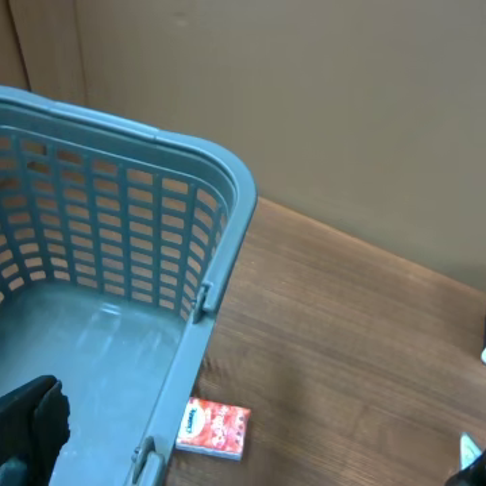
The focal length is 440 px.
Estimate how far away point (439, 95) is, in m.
0.571
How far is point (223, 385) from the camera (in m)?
0.540
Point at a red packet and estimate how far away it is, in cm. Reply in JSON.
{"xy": [213, 431], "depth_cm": 47.3}
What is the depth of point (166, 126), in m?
0.767
